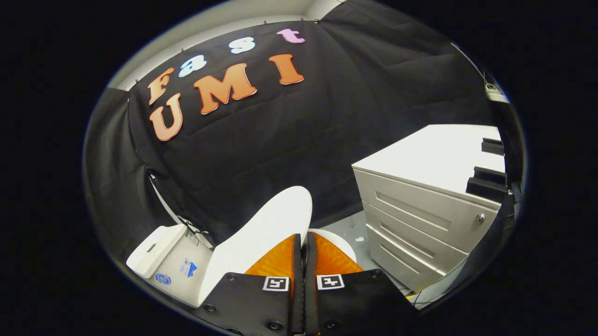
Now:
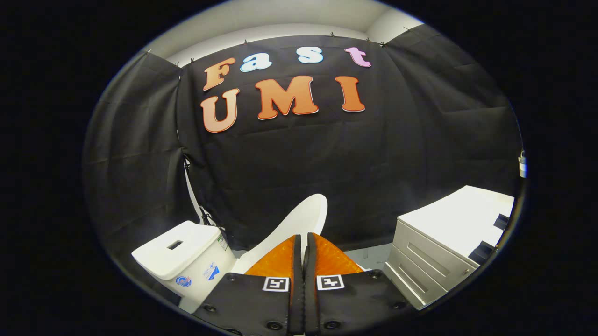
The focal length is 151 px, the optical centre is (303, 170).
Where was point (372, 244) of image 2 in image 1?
[355, 210]
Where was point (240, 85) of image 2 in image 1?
[180, 89]
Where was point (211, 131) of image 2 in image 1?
[164, 139]
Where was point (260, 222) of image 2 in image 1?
[236, 214]
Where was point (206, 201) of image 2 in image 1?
[181, 210]
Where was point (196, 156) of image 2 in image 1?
[159, 169]
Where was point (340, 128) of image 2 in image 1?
[281, 102]
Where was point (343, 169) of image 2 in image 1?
[295, 140]
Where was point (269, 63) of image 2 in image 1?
[204, 63]
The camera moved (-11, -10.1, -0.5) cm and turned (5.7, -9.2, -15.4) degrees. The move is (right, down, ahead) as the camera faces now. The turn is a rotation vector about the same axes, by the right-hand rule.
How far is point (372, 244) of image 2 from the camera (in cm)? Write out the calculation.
Match in image 1: (355, 210)
Lens distortion: too large to triangulate
Estimated depth ≈ 104.4 cm
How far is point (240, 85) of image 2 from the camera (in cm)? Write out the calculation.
Match in image 1: (180, 89)
Lens distortion: too large to triangulate
Estimated depth ≈ 81.2 cm
